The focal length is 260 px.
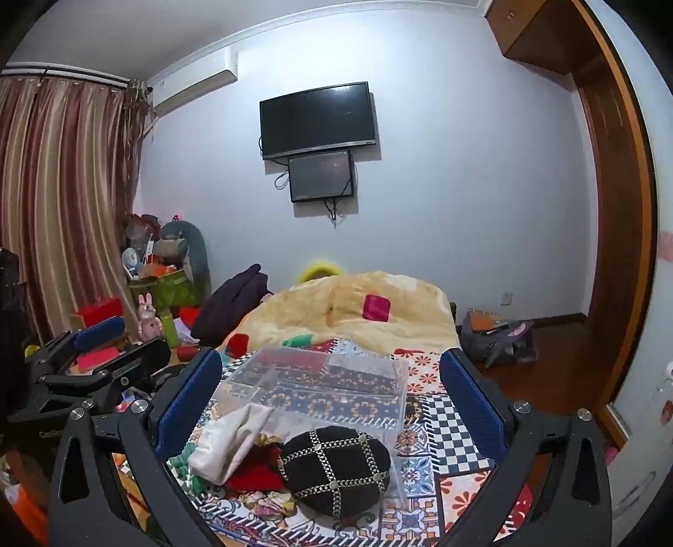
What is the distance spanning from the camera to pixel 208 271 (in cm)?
188.3

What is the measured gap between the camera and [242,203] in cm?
169.9

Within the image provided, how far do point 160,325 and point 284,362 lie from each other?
947mm

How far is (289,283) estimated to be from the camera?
1.792 meters

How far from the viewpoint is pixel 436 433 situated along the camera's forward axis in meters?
0.312

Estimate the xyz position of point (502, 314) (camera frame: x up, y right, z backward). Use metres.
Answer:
(-0.249, 1.233, -1.539)

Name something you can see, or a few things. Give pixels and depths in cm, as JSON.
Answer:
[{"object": "black studded cushion", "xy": [334, 467], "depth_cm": 20.7}]

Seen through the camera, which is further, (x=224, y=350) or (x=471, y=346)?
(x=471, y=346)

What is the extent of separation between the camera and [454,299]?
5.216ft

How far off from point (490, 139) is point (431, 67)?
0.623 meters

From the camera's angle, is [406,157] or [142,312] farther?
[406,157]

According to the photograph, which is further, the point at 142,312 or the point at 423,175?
the point at 423,175

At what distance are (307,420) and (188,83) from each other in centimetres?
230.9

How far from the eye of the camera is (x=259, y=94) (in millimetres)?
1464

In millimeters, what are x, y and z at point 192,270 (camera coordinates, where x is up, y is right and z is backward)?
(60, -984, -1698)

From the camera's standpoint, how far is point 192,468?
0.209m

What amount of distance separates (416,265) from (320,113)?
1128 mm

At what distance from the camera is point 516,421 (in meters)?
0.057
